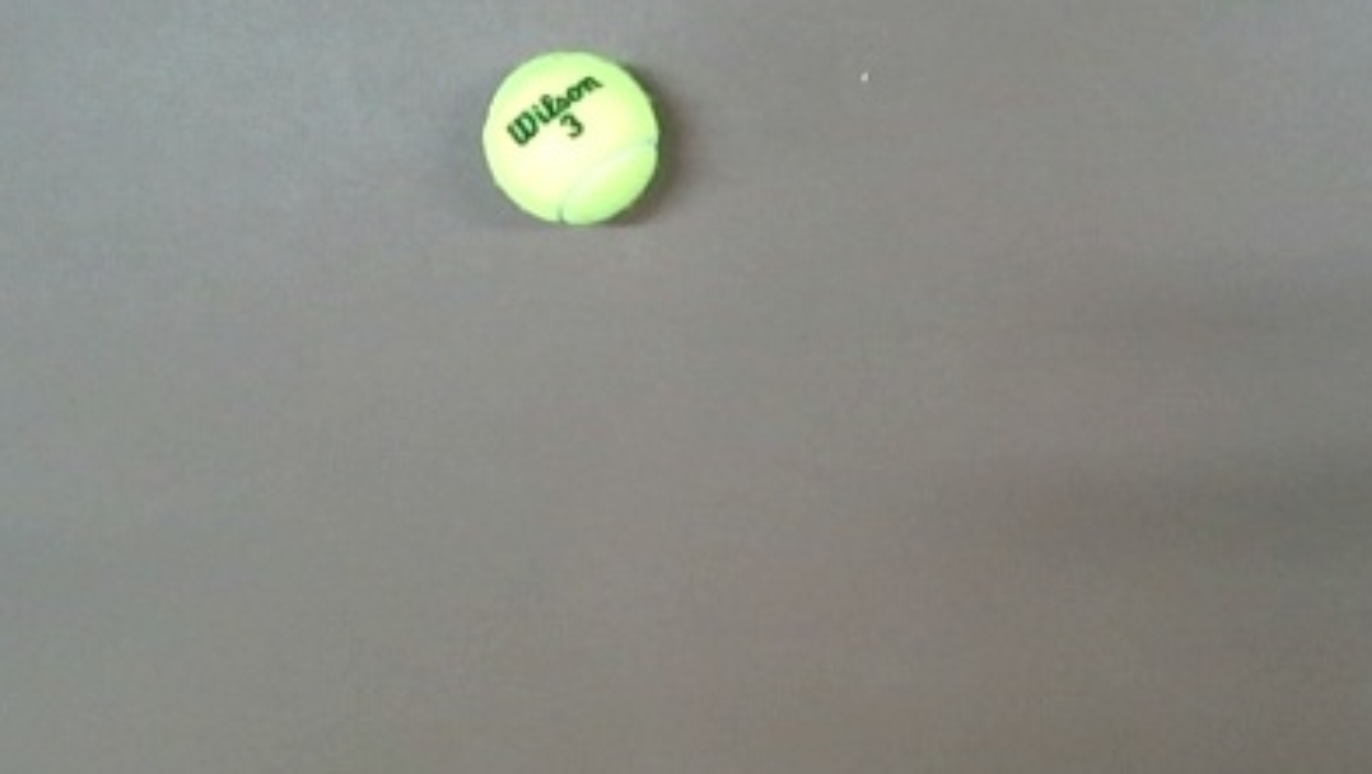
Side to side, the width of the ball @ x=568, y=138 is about 66 millimeters.
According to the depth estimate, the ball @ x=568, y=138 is 518 millimeters from the camera.
